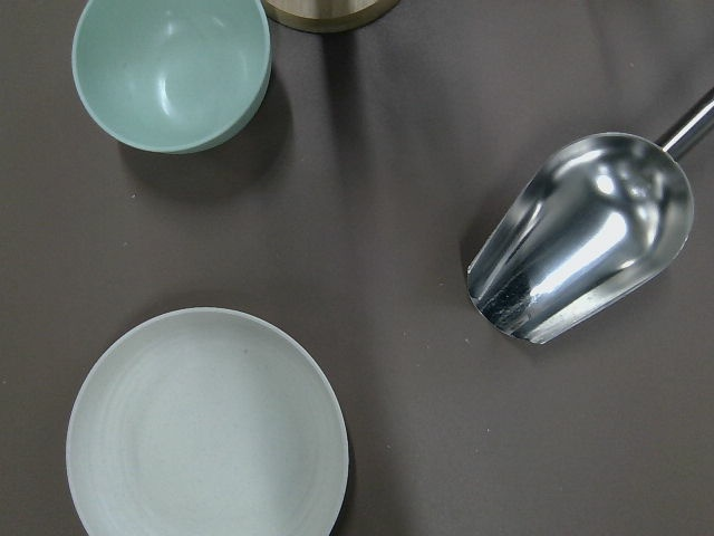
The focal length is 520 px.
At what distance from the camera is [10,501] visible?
1.270ft

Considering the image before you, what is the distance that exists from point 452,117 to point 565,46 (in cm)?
9.3

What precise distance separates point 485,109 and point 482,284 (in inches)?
4.93

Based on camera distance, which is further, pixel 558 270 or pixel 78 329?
pixel 78 329

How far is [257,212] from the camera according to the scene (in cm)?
38.1

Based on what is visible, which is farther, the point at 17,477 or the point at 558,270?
the point at 17,477

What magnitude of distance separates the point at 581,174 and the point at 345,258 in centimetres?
16.6

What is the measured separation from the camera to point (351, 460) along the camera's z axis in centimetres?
36.5

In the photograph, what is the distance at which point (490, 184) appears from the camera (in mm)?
365

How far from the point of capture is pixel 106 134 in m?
0.396

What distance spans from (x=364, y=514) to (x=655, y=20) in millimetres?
401

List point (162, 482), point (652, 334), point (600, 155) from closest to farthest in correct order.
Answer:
1. point (600, 155)
2. point (652, 334)
3. point (162, 482)

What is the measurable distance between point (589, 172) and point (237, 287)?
0.253 metres

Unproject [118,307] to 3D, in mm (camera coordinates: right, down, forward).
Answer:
(-180, 31, 388)

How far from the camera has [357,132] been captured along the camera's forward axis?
37.6 cm

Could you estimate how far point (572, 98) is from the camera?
362 millimetres

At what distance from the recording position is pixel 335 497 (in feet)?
1.155

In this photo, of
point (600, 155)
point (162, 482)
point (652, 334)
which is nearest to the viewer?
point (600, 155)

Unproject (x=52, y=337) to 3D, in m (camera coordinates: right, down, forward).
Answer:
(-0.232, 0.054, 0.392)

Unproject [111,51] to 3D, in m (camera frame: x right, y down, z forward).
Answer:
(-0.174, -0.151, 0.362)

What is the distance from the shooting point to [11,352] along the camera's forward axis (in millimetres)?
395

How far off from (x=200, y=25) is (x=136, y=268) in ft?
0.612
